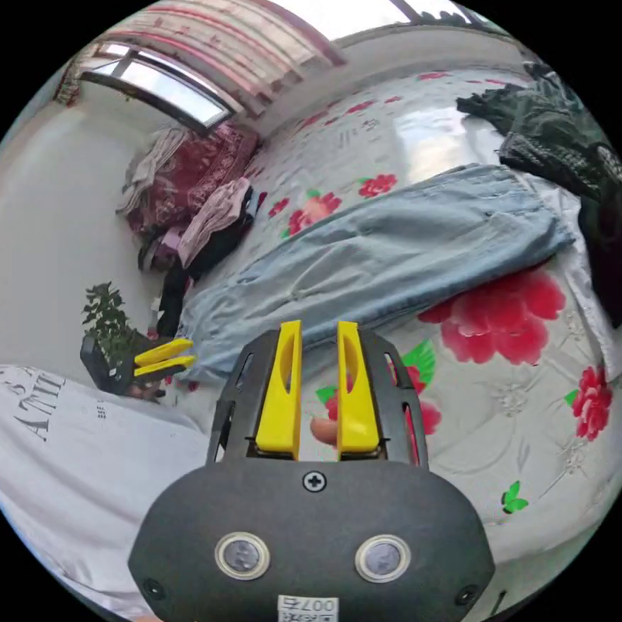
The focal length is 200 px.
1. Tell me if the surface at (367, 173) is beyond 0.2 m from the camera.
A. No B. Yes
B. Yes
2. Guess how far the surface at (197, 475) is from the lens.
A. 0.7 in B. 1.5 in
B. 1.5 in
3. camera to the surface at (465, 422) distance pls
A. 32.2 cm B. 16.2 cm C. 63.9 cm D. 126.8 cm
B. 16.2 cm
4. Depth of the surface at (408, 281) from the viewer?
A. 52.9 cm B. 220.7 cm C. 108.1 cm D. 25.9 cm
D. 25.9 cm
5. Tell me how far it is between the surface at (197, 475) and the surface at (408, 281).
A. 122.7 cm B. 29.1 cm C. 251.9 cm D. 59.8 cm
B. 29.1 cm
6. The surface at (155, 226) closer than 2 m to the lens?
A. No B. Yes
B. Yes
